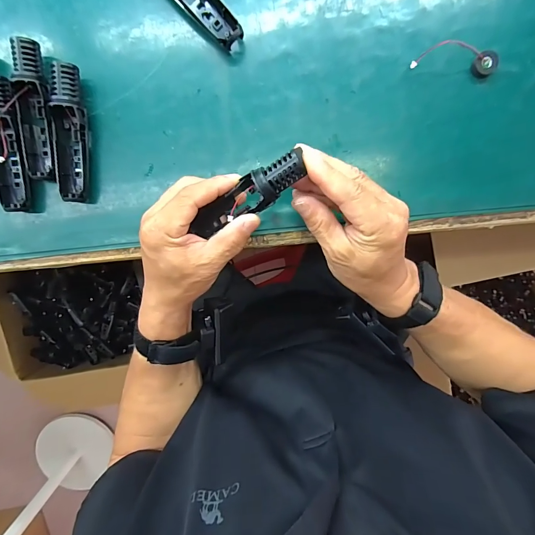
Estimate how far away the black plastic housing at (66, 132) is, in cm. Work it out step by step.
Opposite edges: (62, 62), (78, 202)
Actual span ≈ 13.6 cm
Span in pixels = √((78 - 62)² + (202 - 62)²) = 141 px
Focal length ≈ 330 px
Depth = focal length × actual span / span in pixels = 330 × 13.6 / 141 = 31.8 cm
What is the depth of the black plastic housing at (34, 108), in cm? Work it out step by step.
Opposite edges: (22, 36), (41, 180)
Actual span ≈ 13.8 cm
Span in pixels = √((41 - 22)² + (180 - 36)²) = 145 px
Depth = focal length × actual span / span in pixels = 330 × 13.8 / 145 = 31.4 cm
